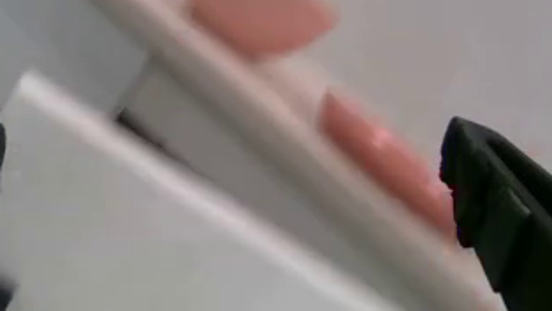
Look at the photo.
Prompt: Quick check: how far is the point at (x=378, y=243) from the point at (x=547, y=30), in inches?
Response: Around 26.0 inches

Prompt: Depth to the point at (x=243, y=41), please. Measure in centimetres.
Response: Around 47.8 centimetres

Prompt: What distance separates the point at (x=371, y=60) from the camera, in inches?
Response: Around 37.2 inches

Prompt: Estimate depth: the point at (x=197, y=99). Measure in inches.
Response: Around 15.3 inches

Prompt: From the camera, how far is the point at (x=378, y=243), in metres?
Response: Around 0.363 metres

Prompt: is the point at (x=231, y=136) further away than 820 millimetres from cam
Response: No

